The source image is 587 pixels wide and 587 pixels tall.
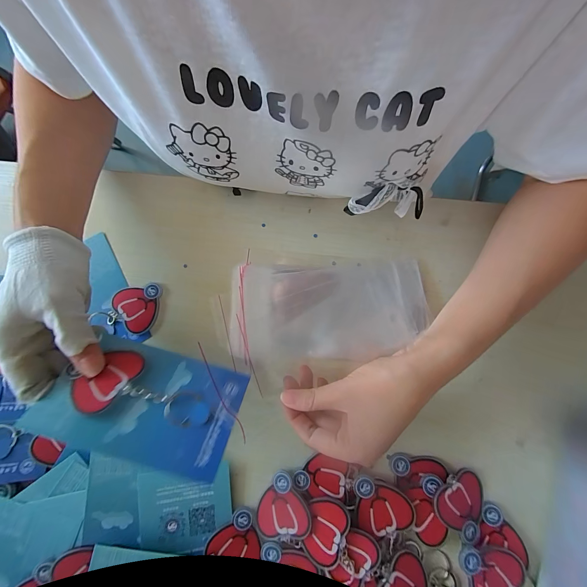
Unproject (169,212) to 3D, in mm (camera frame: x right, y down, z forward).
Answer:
(-139, -91, 307)

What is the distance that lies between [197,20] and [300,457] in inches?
12.65

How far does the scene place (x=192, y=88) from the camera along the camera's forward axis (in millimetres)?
168

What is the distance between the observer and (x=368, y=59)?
0.152 meters

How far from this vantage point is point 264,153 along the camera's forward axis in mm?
210

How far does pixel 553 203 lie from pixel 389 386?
0.662 ft

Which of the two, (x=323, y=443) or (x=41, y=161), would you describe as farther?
(x=41, y=161)

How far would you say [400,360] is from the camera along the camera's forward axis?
19.6 cm

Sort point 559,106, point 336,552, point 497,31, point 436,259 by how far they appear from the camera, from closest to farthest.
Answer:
1. point 497,31
2. point 559,106
3. point 336,552
4. point 436,259

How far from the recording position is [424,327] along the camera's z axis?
265 mm

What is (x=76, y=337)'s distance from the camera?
0.196m

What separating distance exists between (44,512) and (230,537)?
0.163 m

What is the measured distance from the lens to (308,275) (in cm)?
29.8

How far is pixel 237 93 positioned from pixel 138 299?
0.221m

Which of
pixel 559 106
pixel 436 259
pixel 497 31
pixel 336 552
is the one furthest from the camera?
pixel 436 259

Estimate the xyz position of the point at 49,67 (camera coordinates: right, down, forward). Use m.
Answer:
(-0.198, -0.183, 0.224)

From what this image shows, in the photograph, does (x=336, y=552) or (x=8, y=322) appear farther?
(x=336, y=552)

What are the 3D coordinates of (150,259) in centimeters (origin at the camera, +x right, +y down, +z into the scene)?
(-15.8, -3.7, 30.3)

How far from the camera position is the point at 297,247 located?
300mm

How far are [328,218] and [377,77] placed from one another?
151 millimetres

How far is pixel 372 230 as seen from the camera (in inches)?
11.71

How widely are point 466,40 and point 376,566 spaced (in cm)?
37.1

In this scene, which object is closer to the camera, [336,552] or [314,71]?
[314,71]
